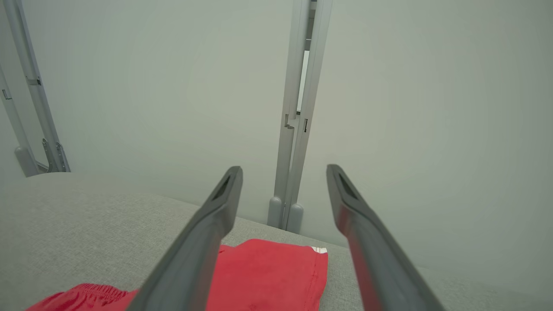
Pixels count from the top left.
Q: Which is closer to the camera if you compare pixel (x=281, y=220) and pixel (x=321, y=14)?
A. pixel (x=321, y=14)
B. pixel (x=281, y=220)
A: A
Q: Which is closer to the camera if you compare pixel (x=424, y=169) and pixel (x=168, y=39)?
A. pixel (x=168, y=39)
B. pixel (x=424, y=169)
A: B
Q: Which is closer to the camera if you compare pixel (x=176, y=283) and pixel (x=387, y=26)?
A. pixel (x=176, y=283)
B. pixel (x=387, y=26)
A: A
Q: Please compute the straight-line distance between pixel (x=424, y=169) and pixel (x=387, y=26).
A. 70.6 centimeters
B. 33.4 centimeters
C. 149.2 centimeters
A: B
Q: How far does pixel (x=241, y=75) lie from the point of view of this shot?
A. 38.7 centimeters
B. 56.3 centimeters
C. 26.6 centimeters
A: B
